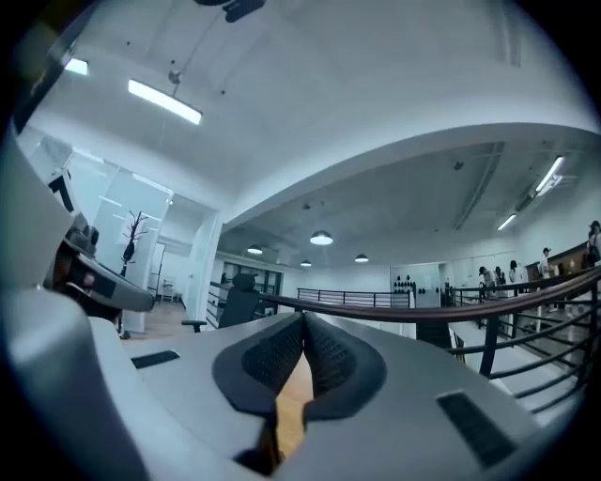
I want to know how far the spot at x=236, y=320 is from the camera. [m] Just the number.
1.192
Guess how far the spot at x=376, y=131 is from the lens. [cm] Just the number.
110.8
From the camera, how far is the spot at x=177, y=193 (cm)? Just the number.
216.0
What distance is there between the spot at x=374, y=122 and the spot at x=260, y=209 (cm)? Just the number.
197.7
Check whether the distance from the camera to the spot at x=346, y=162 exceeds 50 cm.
yes
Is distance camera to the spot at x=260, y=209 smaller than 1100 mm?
no
